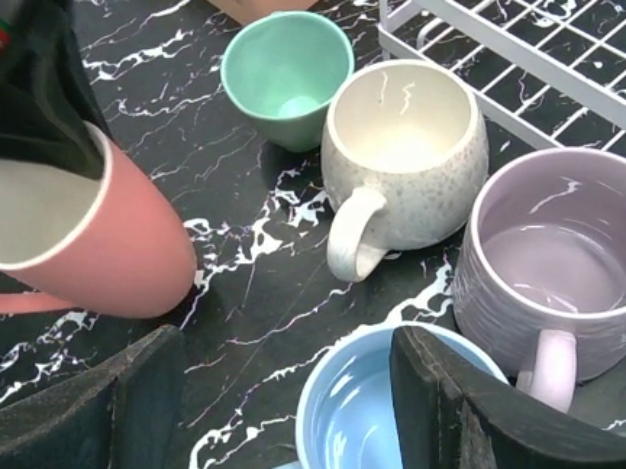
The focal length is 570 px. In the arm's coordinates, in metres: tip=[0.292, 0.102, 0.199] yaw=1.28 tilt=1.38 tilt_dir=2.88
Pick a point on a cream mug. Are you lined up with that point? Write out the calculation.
Cream mug: pixel (406, 142)
Going straight down, the gripper lands at: (341, 433)
Error right in the image ≈ 0.044 m
Error up in the image ≈ 0.169 m
Image right, in the arm's axes = (cos(yaw), sin(yaw)) = (cos(1.28), sin(1.28)) = (0.287, 0.958)
Image up, in the arm's axes = (-sin(yaw), cos(yaw)) = (-0.958, 0.287)
Move = error right × image right + error up × image up = 0.044 × (0.287, 0.958) + 0.169 × (-0.958, 0.287) = (-0.149, 0.091) m
Goal = tip + move = (0.292, 0.102) + (-0.149, 0.091) = (0.143, 0.193) m
Distance to move = √((-0.149)² + 0.091²) = 0.175 m
Lined up (within 0.02 m)? 0.175 ≥ 0.02, so no
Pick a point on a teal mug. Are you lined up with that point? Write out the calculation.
Teal mug: pixel (286, 64)
Going straight down, the gripper lands at: (341, 433)
Error right in the image ≈ -0.033 m
Error up in the image ≈ 0.269 m
Image right, in the arm's axes = (cos(yaw), sin(yaw)) = (cos(1.28), sin(1.28)) = (0.287, 0.958)
Image up, in the arm's axes = (-sin(yaw), cos(yaw)) = (-0.958, 0.287)
Move = error right × image right + error up × image up = -0.033 × (0.287, 0.958) + 0.269 × (-0.958, 0.287) = (-0.267, 0.046) m
Goal = tip + move = (0.292, 0.102) + (-0.267, 0.046) = (0.025, 0.148) m
Distance to move = √((-0.267)² + 0.046²) = 0.271 m
Lined up (within 0.02 m)? 0.271 ≥ 0.02, so no
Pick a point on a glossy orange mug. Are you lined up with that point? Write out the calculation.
Glossy orange mug: pixel (103, 245)
Going straight down, the gripper lands at: (341, 433)
Error right in the image ≈ -0.103 m
Error up in the image ≈ 0.081 m
Image right, in the arm's axes = (cos(yaw), sin(yaw)) = (cos(1.28), sin(1.28)) = (0.287, 0.958)
Image up, in the arm's axes = (-sin(yaw), cos(yaw)) = (-0.958, 0.287)
Move = error right × image right + error up × image up = -0.103 × (0.287, 0.958) + 0.081 × (-0.958, 0.287) = (-0.107, -0.075) m
Goal = tip + move = (0.292, 0.102) + (-0.107, -0.075) = (0.185, 0.027) m
Distance to move = √((-0.107)² + (-0.075)²) = 0.131 m
Lined up (within 0.02 m)? 0.131 ≥ 0.02, so no
